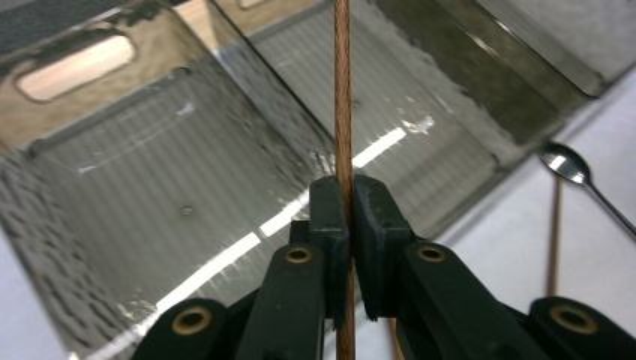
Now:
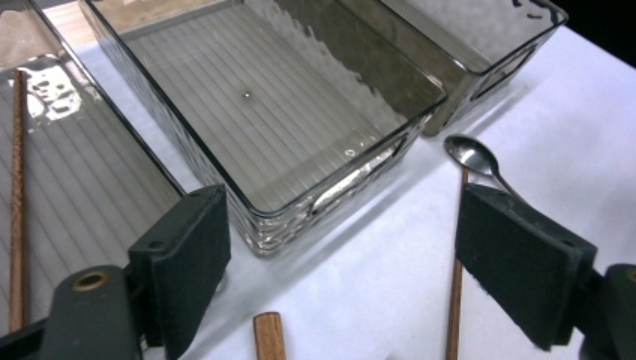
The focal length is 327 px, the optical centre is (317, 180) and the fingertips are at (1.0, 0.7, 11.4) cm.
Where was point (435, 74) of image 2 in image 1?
[547, 92]
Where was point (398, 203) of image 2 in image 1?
[497, 210]
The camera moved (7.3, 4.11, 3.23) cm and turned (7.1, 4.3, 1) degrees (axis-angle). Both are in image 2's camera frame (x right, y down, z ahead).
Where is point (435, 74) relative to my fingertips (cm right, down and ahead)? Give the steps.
Match in image 1: (547, 92)
Lens distortion: small
With the camera's turn undone = (547, 92) rotated by (-7.1, -4.3, -1) degrees = (506, 134)
Disparity in x = 506 − 435 = 71 px
Pixels from centre = 506 − 317 = 189 px
Depth = (focal length × move right − pixels from centre × move ahead) ÷ disparity = (327 × 7.3 − 189 × 3.23) ÷ 71 = (2387.1 − 610.47) ÷ 71 = 1776.63 ÷ 71 = 25.0 cm
Right of the camera = (x − centre x) × depth ÷ focal length = (435 − 317) × 25.0 ÷ 327 = 9.0 cm
Down from the camera = (y − centre y) × depth ÷ focal length = (74 − 180) × 25.0 ÷ 327 = -8.1 cm
From the fingertips = (right, down, depth) − fingertips = (9.0, -8.1, 25.0) − (1.0, 0.7, 11.4) = (8.0, -8.8, 13.6) cm
Between the fingers? no
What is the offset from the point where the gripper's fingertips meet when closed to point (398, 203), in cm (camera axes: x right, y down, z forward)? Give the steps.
Match in image 1: (497, 210)
Lens distortion: small
With the camera's turn undone = (497, 210) rotated by (-7.1, -4.3, -1) degrees = (470, 247)
Disparity in x = 470 − 398 = 72 px
Pixels from centre = 470 − 317 = 153 px
Depth = (focal length × move right − pixels from centre × move ahead) ÷ disparity = (327 × 7.3 − 153 × 3.23) ÷ 72 = (2387.1 − 494.19) ÷ 72 = 1892.91 ÷ 72 = 26.3 cm
Right of the camera = (x − centre x) × depth ÷ focal length = (398 − 317) × 26.3 ÷ 327 = 6.5 cm
Down from the camera = (y − centre y) × depth ÷ focal length = (203 − 180) × 26.3 ÷ 327 = 1.8 cm
From the fingertips = (right, down, depth) − fingertips = (6.5, 1.8, 26.3) − (1.0, 0.7, 11.4) = (5.5, 1.1, 14.9) cm
Between the fingers? no
